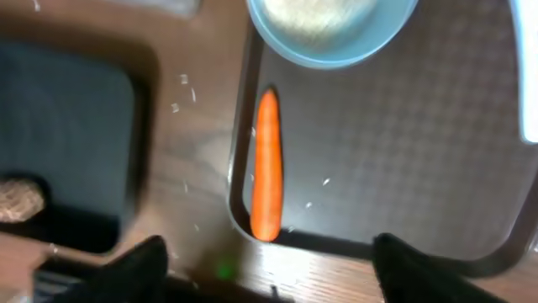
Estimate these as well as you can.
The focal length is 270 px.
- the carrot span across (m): 0.025
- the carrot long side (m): 0.143
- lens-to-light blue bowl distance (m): 0.206
